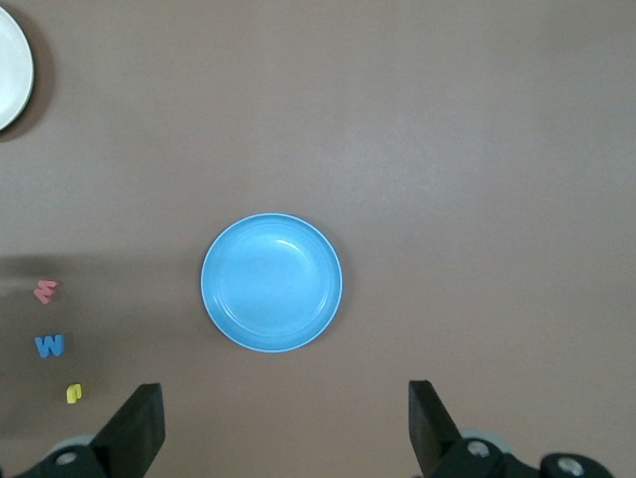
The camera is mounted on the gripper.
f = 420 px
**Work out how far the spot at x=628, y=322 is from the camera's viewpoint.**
626 millimeters

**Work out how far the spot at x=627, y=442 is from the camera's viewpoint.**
642 millimeters

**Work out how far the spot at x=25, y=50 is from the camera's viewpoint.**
564 millimeters

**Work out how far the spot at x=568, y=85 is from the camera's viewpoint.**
597 millimeters

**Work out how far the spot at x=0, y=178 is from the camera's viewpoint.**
591 millimeters

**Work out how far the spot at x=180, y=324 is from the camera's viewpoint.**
613 millimeters

